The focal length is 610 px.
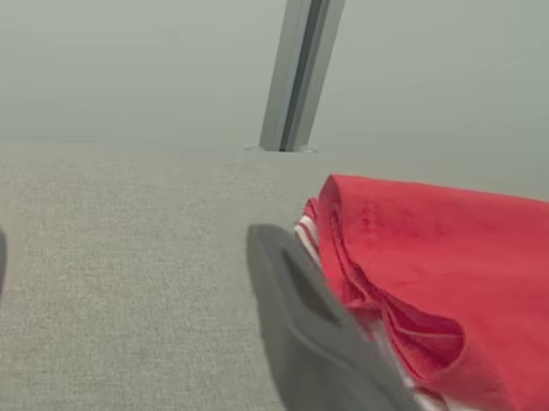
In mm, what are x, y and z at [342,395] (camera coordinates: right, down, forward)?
(8, 22, 75)

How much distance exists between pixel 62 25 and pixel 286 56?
0.28 meters

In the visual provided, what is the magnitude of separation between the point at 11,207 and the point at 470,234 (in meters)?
0.26

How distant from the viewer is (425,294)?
29.1 cm

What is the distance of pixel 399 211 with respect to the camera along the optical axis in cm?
33.4

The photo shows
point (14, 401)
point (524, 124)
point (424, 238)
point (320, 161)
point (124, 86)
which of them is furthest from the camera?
point (524, 124)

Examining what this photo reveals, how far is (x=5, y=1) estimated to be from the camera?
653 mm

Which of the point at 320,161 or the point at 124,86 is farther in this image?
the point at 124,86

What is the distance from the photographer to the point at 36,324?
0.26 m

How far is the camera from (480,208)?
34.2 cm

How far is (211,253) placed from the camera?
0.34 m

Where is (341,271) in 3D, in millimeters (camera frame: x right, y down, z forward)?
(32, 33, 320)

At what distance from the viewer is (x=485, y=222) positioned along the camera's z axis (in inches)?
13.45

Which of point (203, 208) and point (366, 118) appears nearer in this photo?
point (203, 208)

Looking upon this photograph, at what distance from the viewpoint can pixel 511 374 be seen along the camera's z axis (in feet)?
0.86

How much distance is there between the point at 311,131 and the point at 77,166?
467 millimetres

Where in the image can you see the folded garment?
(533,298)

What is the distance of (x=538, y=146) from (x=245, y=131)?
40.4 centimetres
